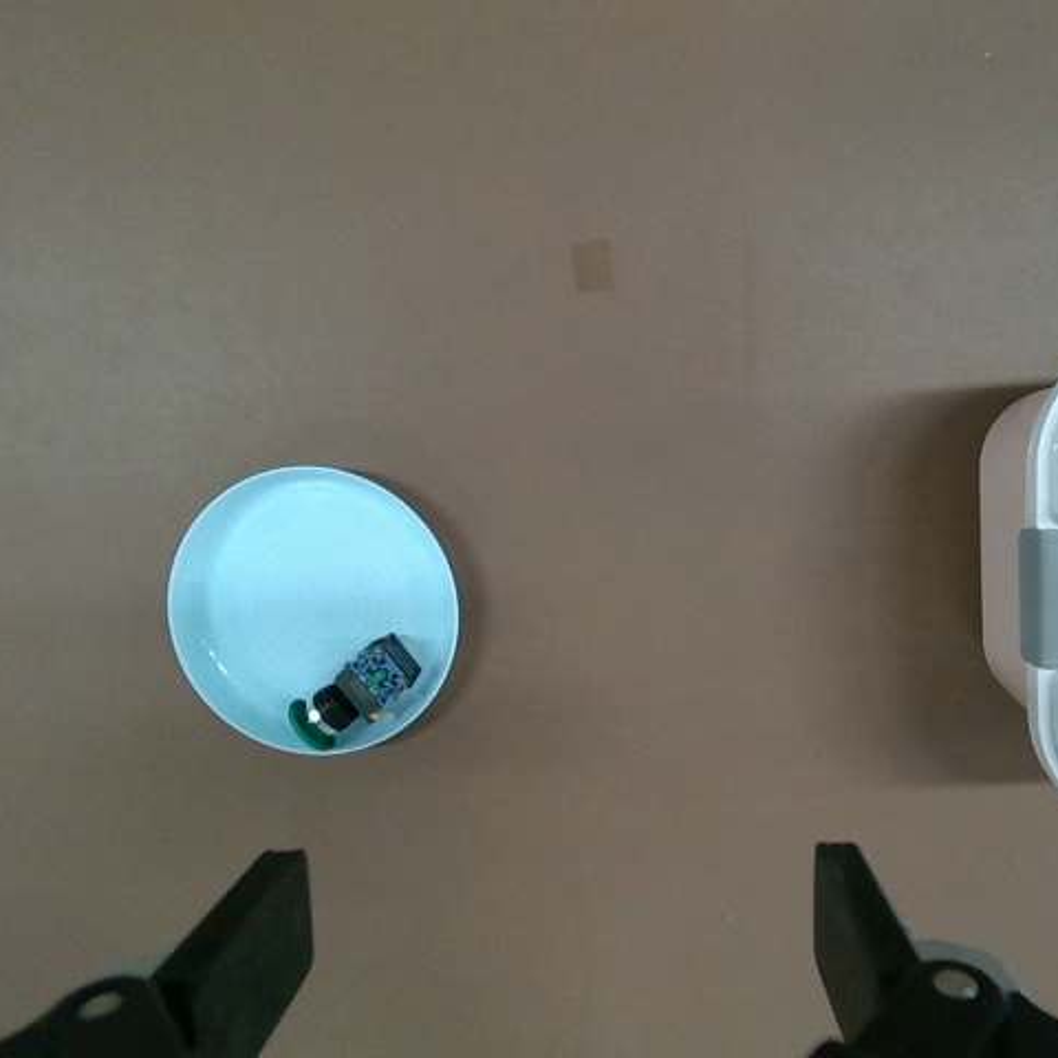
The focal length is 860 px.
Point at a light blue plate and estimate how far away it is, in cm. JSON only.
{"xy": [309, 563], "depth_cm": 54.9}
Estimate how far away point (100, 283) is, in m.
0.533
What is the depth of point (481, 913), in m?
0.578
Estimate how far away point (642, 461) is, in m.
0.538
